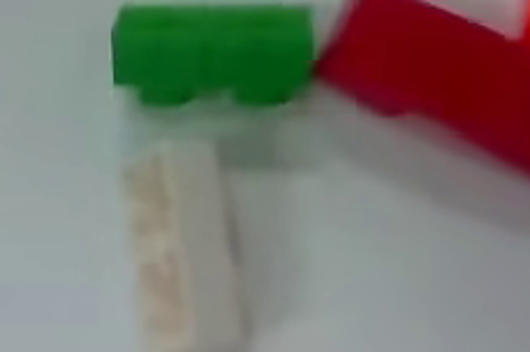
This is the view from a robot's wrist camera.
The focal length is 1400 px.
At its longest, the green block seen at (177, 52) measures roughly 3.1 centimetres.
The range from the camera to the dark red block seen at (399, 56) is 21.7 centimetres.
